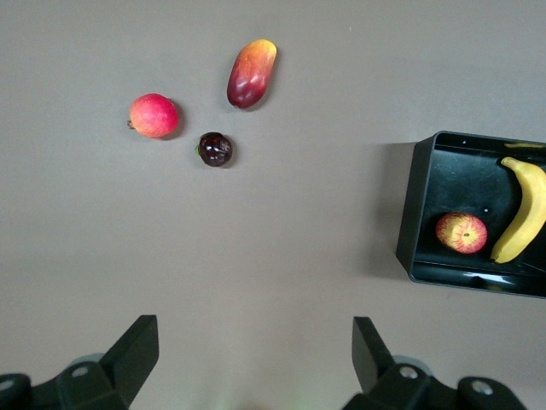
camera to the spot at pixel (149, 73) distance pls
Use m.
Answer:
Estimated at 0.606 meters.
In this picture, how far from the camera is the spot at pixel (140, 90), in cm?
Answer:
It's about 61.1 centimeters away.
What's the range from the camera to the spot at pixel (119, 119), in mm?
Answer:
It's about 620 millimeters away.
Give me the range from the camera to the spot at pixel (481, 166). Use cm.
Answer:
The camera is 59.8 centimeters from the spot at pixel (481, 166).
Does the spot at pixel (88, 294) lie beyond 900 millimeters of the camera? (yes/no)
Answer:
no
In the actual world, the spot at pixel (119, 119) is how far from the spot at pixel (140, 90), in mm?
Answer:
About 66 millimeters, straight-line.
